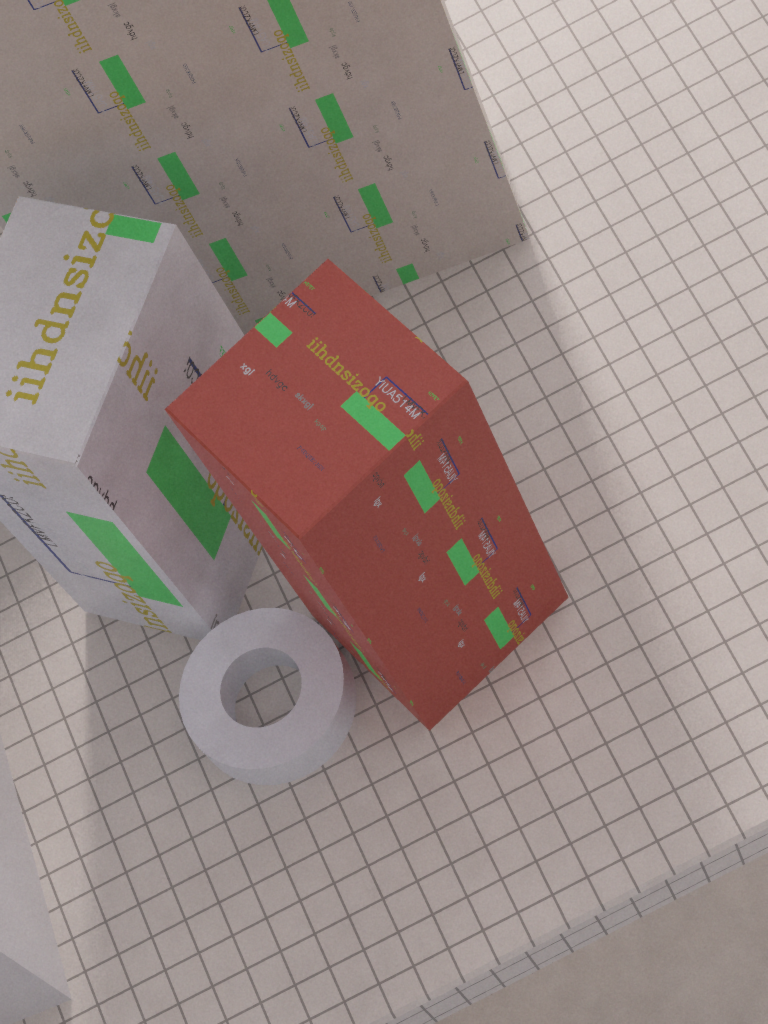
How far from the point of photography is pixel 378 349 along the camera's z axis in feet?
2.568

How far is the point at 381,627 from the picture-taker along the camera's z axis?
2.748 ft

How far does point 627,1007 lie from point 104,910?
0.671 m

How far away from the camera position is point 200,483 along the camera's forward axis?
2.962 ft

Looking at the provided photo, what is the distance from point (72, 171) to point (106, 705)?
211mm

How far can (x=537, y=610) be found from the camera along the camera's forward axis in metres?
0.915

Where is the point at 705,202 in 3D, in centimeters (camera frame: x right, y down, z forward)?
(12.9, -12.4, 98.5)

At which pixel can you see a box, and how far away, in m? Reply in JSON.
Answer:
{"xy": [374, 490], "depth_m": 0.774}

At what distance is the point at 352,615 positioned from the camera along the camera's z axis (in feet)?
2.683

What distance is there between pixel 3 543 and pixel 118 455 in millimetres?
177

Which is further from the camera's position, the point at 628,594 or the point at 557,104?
the point at 557,104

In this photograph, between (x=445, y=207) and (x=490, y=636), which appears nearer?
(x=490, y=636)

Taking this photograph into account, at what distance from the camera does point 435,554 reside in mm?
830

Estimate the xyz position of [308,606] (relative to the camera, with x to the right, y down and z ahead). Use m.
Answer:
(-0.029, 0.036, 0.932)

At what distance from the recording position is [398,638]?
33.53 inches

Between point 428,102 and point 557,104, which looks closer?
point 428,102

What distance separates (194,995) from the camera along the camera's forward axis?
2.948ft

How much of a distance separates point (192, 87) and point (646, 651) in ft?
0.867
